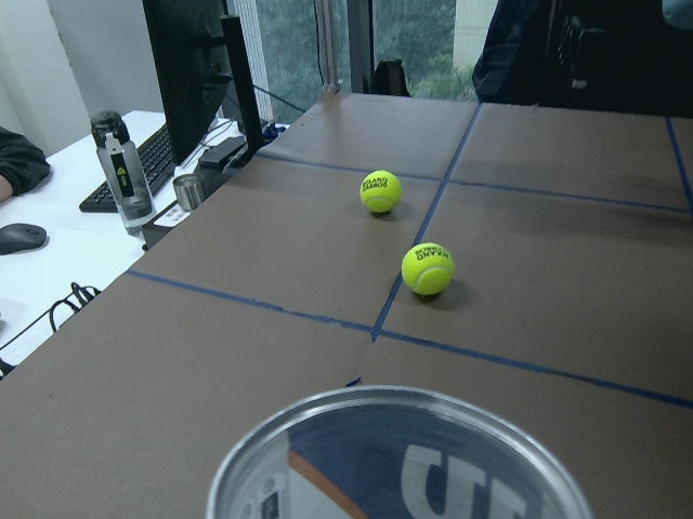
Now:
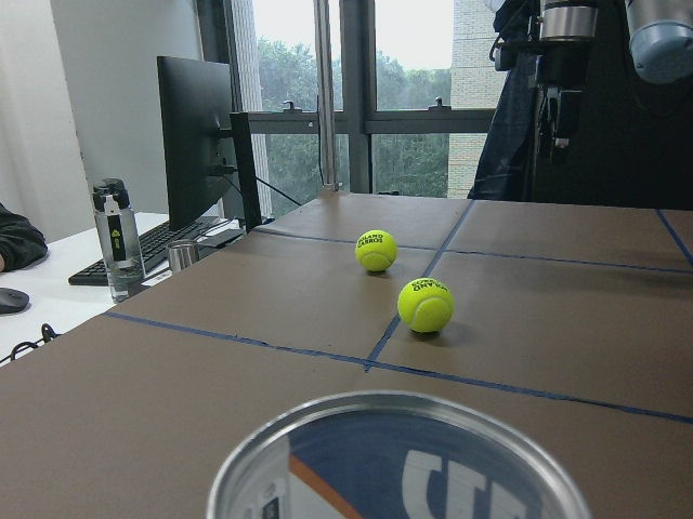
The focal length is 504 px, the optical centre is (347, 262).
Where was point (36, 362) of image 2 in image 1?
[76, 333]
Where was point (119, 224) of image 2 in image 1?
[123, 161]
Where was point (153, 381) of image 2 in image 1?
[184, 353]
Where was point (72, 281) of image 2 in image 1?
[82, 208]
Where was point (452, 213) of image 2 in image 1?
[456, 125]
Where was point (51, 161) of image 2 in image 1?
[29, 45]
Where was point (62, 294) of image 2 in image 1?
[76, 224]
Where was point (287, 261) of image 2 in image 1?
[293, 198]
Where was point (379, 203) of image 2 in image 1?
[382, 110]
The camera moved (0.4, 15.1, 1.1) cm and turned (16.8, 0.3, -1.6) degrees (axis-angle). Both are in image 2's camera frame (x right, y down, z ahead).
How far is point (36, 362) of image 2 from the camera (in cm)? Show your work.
In image 1: (76, 333)
Lens distortion: small
Corrected for the turn = (76, 333) rotated by (-16.8, -0.3, 1.6) degrees = (44, 487)
Disparity in y = 487 - 362 = 125 px
Pixels from centre = 487 - 262 = 225 px
Depth = (focal length * move down - pixels from centre * move ahead) / disparity = (504 * 15.1 - 225 * 1.1) / 125 = (7610.4 - 247.5) / 125 = 7362.9 / 125 = 58.9 cm
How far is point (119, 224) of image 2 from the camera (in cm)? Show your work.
In image 1: (123, 161)
Lens distortion: small
Corrected for the turn = (123, 161) rotated by (-16.8, -0.3, 1.6) degrees = (124, 304)
Disparity in y = 304 - 224 = 80 px
Pixels from centre = 304 - 262 = 42 px
Depth = (focal length * move down - pixels from centre * move ahead) / disparity = (504 * 15.1 - 42 * 1.1) / 80 = (7610.4 - 46.2) / 80 = 7564.2 / 80 = 94.6 cm
